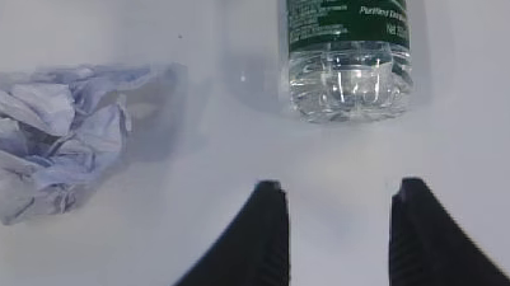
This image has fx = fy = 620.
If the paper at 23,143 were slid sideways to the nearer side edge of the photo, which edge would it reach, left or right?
left
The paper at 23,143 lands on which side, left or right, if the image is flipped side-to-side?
right
